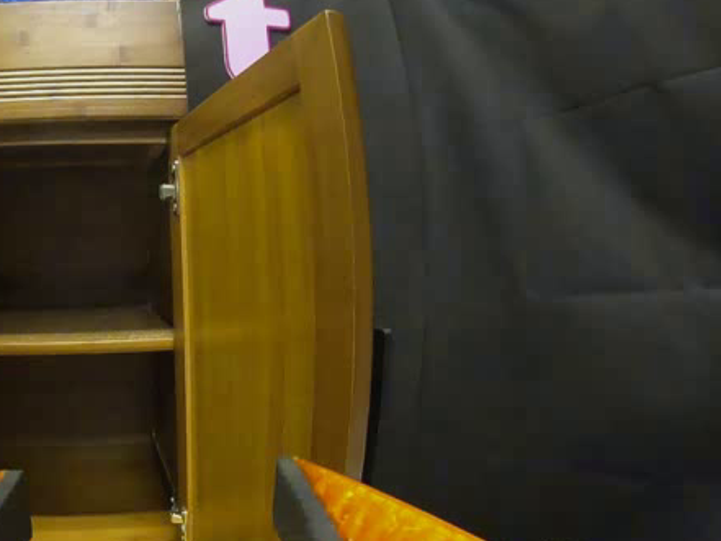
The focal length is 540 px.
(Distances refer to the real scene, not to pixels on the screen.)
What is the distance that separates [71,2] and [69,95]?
0.424ft

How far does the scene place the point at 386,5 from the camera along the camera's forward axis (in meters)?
1.229

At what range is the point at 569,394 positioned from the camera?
0.898 meters

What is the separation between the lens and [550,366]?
3.081ft

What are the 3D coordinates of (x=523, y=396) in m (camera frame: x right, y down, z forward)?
(0.340, 0.267, 0.978)

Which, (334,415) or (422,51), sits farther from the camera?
(422,51)

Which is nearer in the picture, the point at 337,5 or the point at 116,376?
the point at 116,376

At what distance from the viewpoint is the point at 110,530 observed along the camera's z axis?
526 mm

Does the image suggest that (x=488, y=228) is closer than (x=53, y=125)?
No

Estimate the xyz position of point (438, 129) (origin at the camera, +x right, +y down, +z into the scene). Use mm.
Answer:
(202, -354, 1182)

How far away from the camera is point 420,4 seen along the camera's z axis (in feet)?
3.974

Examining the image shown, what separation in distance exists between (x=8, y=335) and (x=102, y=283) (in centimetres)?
36.4

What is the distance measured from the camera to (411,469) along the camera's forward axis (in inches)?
45.67

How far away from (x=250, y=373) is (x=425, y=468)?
3.046 ft

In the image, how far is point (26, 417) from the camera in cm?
72.8

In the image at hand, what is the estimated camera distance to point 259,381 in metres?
0.334

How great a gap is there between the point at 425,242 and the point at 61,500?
0.936m

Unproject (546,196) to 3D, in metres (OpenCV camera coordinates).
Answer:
(0.372, -0.147, 0.967)

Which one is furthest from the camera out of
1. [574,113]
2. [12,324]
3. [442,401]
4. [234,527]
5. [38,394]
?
[442,401]

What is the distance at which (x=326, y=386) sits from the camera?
0.257 m

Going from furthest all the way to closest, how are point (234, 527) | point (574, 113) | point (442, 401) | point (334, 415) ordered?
point (442, 401) → point (574, 113) → point (234, 527) → point (334, 415)

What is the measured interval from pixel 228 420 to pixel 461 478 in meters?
0.838

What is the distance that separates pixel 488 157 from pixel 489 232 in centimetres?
17.4
